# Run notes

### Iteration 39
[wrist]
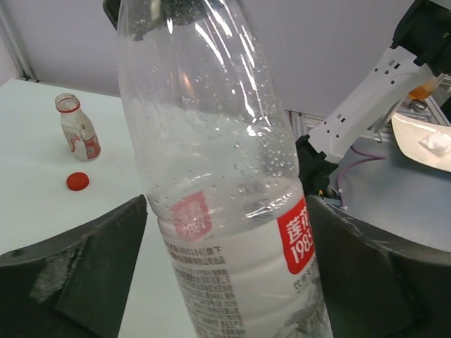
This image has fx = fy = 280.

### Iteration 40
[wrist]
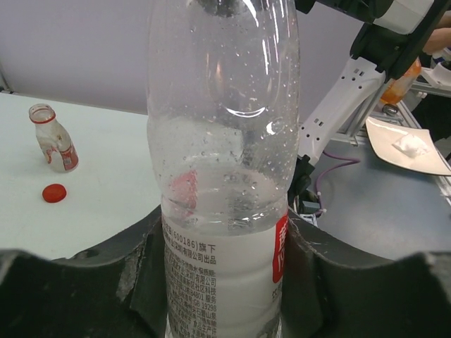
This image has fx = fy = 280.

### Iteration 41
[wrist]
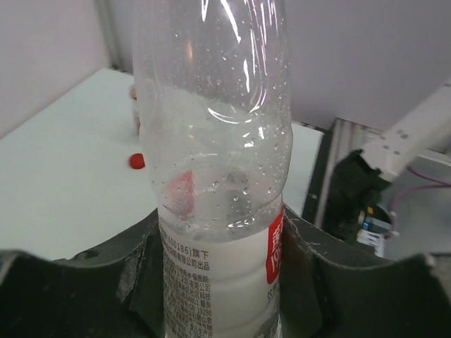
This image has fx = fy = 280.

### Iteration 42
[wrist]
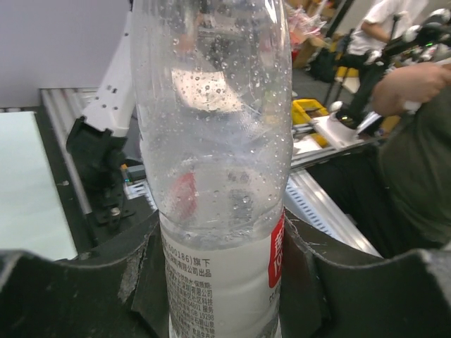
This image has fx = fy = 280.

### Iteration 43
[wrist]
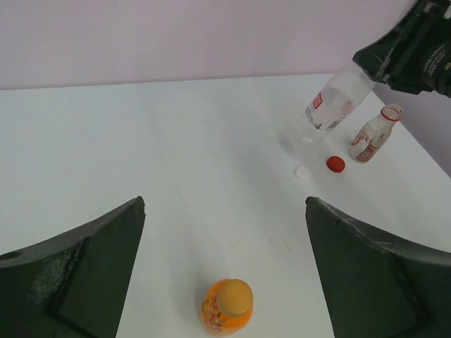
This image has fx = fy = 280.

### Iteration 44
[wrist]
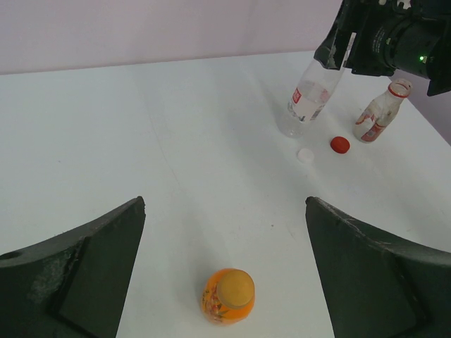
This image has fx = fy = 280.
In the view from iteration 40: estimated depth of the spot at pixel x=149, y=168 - 24.6 in
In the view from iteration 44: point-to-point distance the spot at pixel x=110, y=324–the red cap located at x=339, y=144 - 22.6 in
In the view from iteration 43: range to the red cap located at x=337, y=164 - 24.3 in
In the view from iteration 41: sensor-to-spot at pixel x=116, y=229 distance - 20.4 in
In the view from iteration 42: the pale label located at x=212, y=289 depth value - 3.4 in
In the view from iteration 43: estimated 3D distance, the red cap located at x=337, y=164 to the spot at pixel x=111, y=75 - 22.2 in
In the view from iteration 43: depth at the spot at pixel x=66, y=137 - 21.3 in
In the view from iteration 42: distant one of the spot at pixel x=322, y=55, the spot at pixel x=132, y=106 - the spot at pixel x=322, y=55
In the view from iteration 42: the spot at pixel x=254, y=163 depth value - 3.4 in
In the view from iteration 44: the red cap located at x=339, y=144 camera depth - 23.2 in
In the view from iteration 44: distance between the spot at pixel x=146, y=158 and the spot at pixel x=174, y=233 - 6.0 in
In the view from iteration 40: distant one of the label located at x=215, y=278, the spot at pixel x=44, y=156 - the spot at pixel x=44, y=156
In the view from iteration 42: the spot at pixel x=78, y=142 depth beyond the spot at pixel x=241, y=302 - 13.8 in
